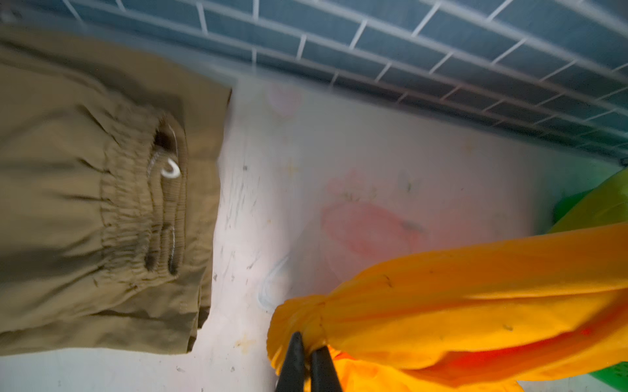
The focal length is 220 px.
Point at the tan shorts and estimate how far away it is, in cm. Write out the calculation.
Location: (112, 124)
Endpoints: (115, 46), (115, 348)
Span in the image = 348 - 46 = 302 px
Physical span ≈ 30.1 cm
Distance from the camera = focal length × physical span / span in the image = 220 × 30.1 / 302 = 21.9 cm
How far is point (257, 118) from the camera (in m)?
0.299
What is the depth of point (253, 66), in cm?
31.2
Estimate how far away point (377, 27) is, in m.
0.259
